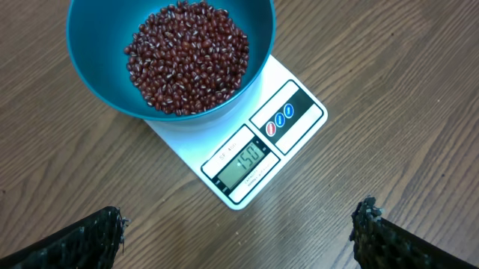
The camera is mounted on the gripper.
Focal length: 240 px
- How wide must the gripper open to fit around the display seen at (250, 156)? No need to be exact.
- 2cm
- Tell me how long the display seen at (250, 156) is, end to end. No need to be exact.
- 5cm
- Report the depth value at the display seen at (250, 156). No need to be exact.
- 26cm
- Distance of the white scale seen at (238, 143) from the lens? No need to be exact.
- 26cm
